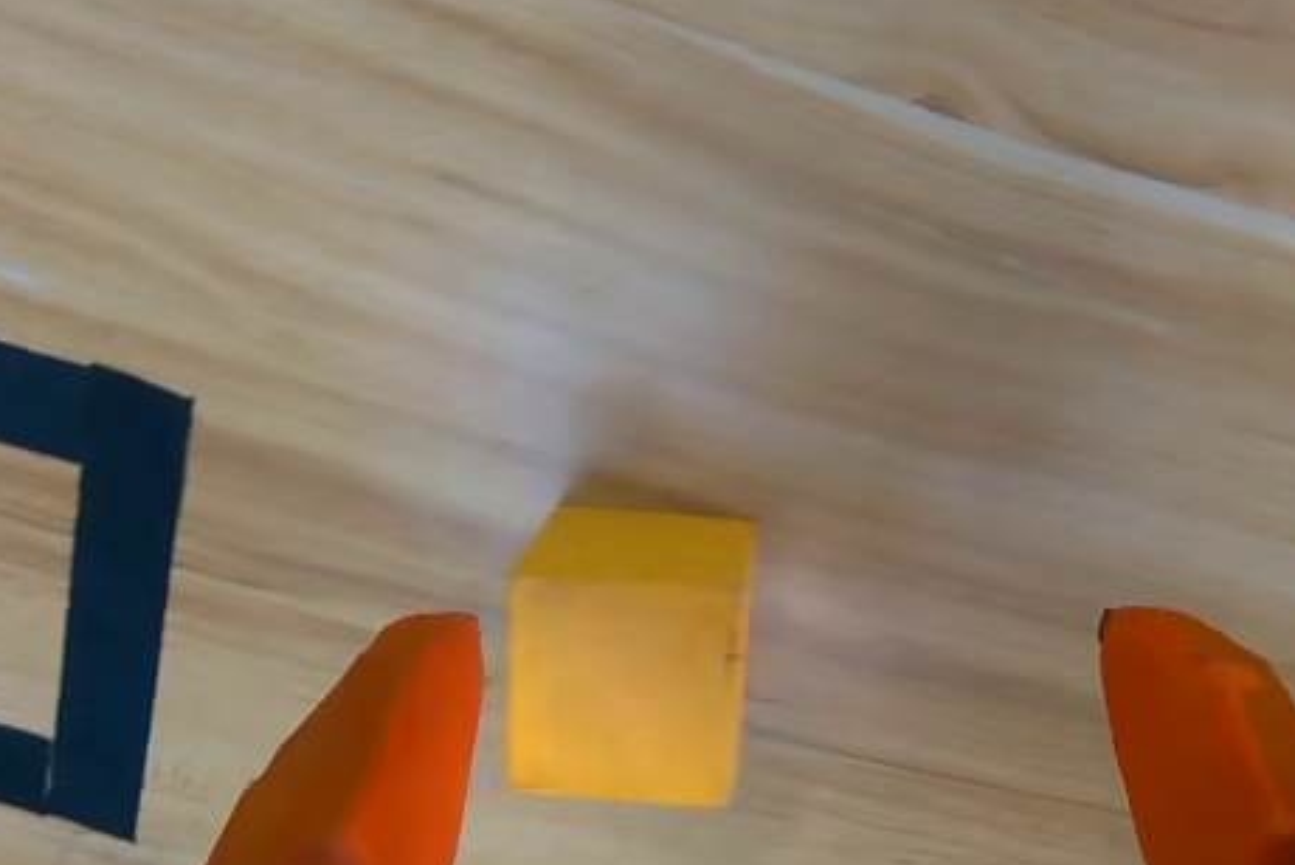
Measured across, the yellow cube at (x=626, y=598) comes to 38 mm.
